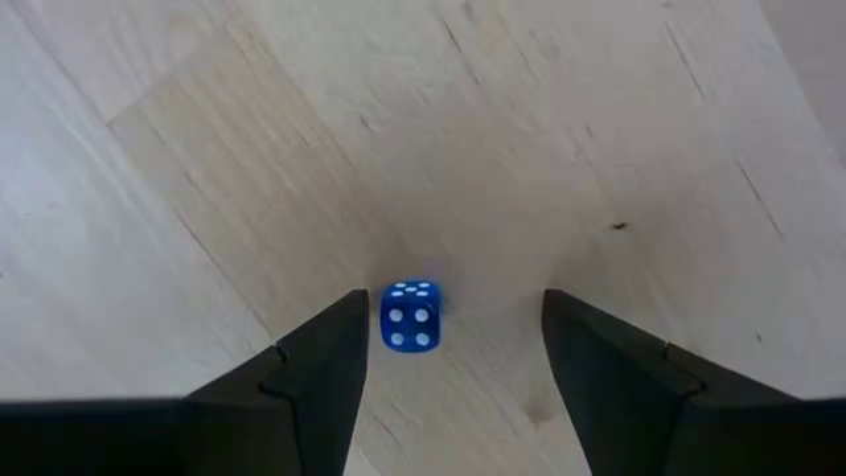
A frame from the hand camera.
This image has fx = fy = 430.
<question>Please work out how wide the tiny blue die is. Use cm.</question>
<answer>1.5 cm</answer>
<question>distance camera the tiny blue die
Use cm.</question>
<answer>10.0 cm</answer>
